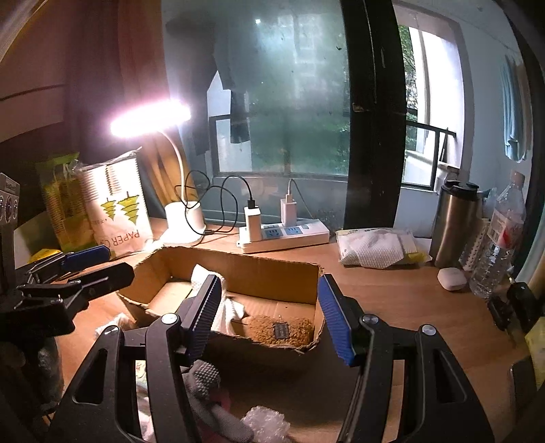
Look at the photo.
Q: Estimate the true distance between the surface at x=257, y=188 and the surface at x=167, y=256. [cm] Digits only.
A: 35.3
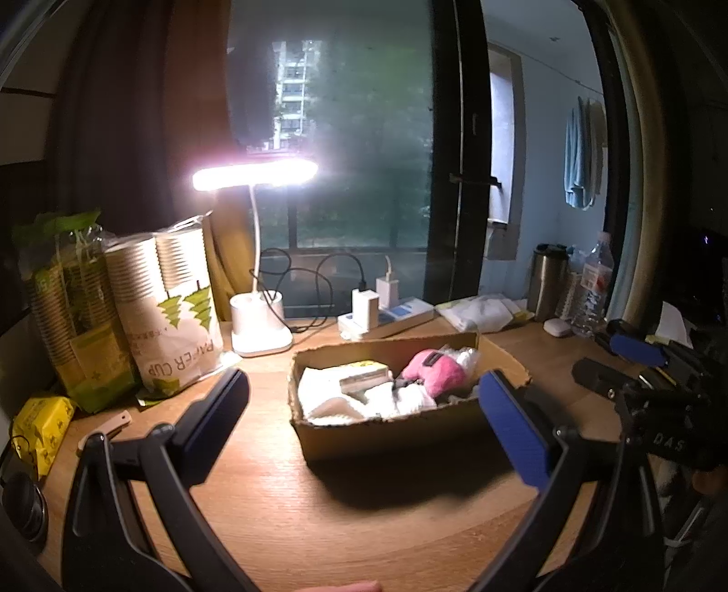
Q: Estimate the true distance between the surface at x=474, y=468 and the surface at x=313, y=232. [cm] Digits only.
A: 55.0
